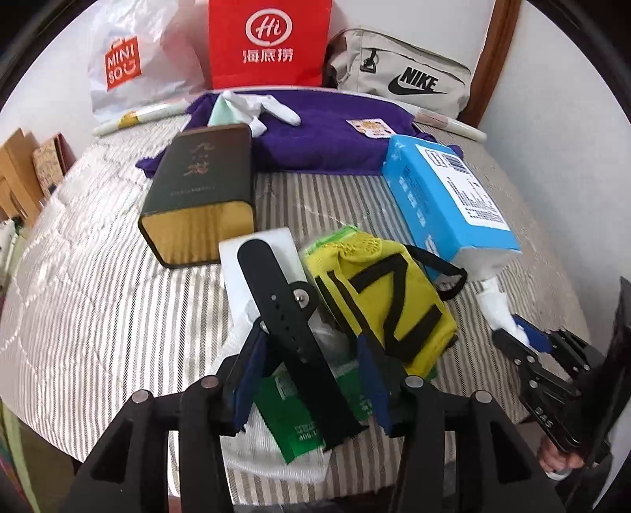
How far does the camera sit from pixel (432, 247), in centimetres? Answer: About 18.3 centimetres
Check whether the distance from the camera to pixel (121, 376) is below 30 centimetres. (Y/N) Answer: Y
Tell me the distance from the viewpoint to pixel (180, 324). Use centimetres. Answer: About 15.3 centimetres
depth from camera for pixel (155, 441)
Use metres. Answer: About 0.050 metres
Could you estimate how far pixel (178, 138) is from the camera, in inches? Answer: About 6.8 inches
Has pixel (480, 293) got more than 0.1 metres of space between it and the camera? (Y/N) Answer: Y
